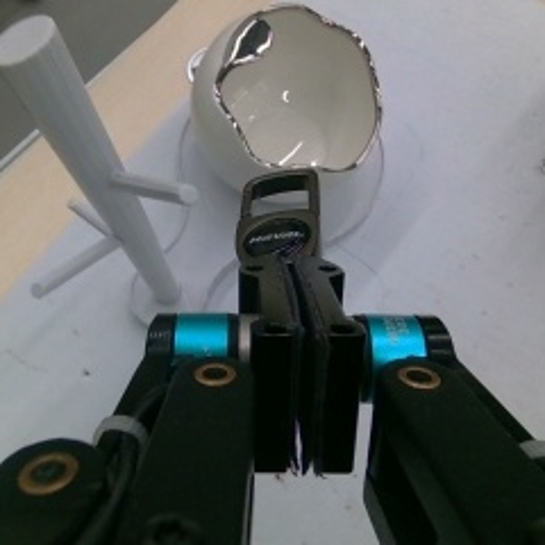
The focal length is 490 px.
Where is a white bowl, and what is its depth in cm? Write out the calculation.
Pixel: (296, 103)
Edges: (192, 105), (377, 78)
Apparent span = √((377 − 192)² + (105 − 78)²) = 187 px
True span ≈ 13.4 cm
Depth = focal length × true span / apparent span = 490 × 13.4 / 187 = 35.1 cm
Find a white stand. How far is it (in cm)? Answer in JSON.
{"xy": [87, 160], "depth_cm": 19.1}
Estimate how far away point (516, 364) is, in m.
0.36
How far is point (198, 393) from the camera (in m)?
0.07
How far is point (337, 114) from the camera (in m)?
0.38
